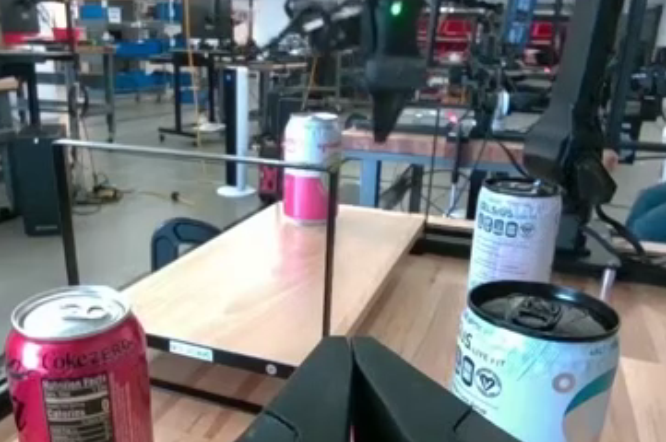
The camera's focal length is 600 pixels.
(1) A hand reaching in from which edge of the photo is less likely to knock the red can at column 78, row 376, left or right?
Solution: right
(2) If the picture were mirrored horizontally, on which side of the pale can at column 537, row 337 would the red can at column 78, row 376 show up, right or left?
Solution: right
